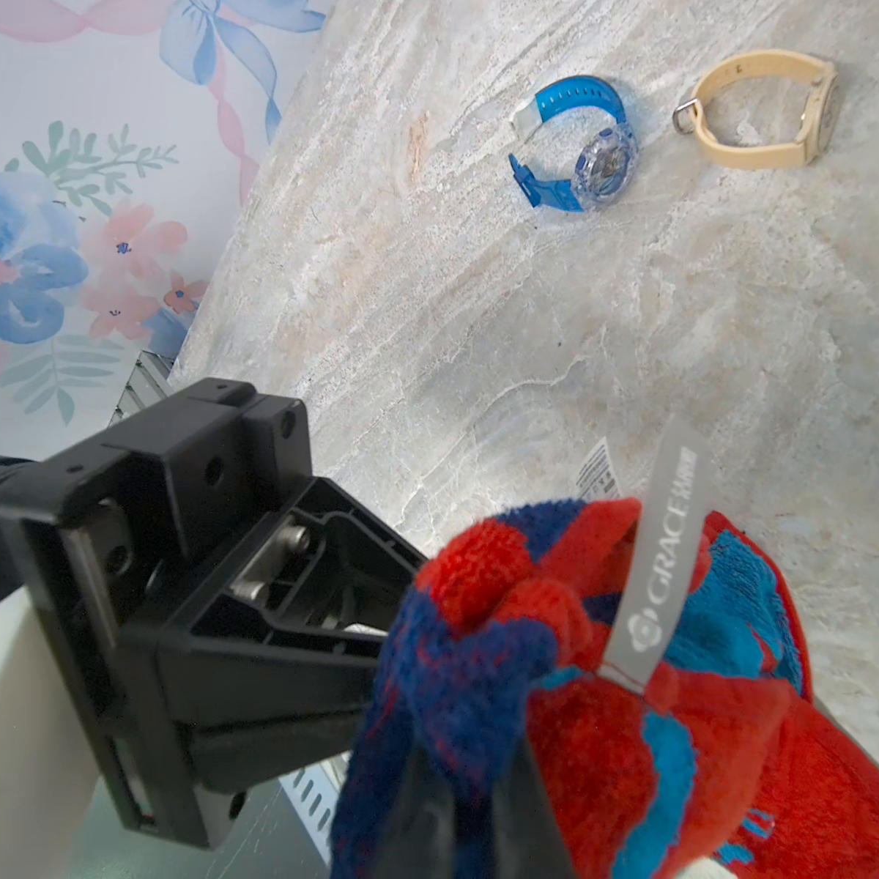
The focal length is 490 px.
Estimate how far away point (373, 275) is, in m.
0.396
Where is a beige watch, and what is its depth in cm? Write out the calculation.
Pixel: (773, 62)
Endpoints: (755, 51), (755, 168)
Span in the image = 168 - 51 = 117 px
Real span ≈ 6.2 cm
Depth = focal length × real span / span in the image = 490 × 6.2 / 117 = 26.0 cm
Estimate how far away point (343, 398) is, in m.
0.394
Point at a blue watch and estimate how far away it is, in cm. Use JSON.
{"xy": [607, 157], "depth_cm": 27.4}
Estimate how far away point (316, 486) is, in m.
0.151
